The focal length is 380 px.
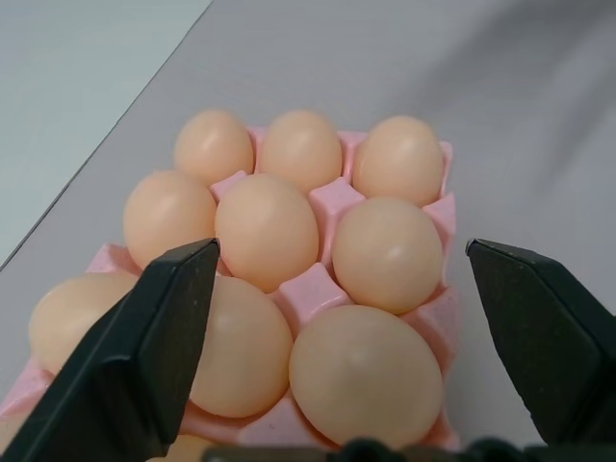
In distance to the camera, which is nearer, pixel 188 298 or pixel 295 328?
pixel 188 298

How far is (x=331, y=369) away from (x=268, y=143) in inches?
4.02

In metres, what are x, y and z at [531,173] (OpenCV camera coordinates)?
(0.116, -0.030, 0.193)

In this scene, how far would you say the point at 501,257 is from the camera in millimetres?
88

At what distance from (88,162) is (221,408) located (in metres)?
0.20

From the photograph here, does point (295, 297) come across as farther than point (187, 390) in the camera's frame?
Yes

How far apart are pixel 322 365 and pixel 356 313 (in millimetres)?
20

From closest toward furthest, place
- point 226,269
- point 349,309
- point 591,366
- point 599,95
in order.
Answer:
1. point 591,366
2. point 349,309
3. point 226,269
4. point 599,95

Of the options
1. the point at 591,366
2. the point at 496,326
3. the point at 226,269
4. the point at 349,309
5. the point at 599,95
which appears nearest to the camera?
the point at 591,366

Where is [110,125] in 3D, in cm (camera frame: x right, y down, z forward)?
(-13.8, -7.5, 26.4)

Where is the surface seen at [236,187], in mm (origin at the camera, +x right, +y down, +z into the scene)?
(-26, -17, 140)

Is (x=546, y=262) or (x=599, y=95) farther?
(x=599, y=95)

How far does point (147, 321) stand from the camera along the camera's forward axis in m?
0.06

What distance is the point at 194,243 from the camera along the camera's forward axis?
0.10 meters

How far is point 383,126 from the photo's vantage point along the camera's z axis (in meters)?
0.16

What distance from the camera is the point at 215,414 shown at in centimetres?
10.9

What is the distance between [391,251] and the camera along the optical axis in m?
0.12

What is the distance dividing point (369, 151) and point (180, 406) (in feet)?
0.40

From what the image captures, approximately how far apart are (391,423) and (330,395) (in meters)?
0.02

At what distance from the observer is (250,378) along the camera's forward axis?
0.345 feet

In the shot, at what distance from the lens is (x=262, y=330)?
10.9 centimetres

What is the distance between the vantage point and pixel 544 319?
0.234 ft

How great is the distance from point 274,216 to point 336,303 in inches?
1.44
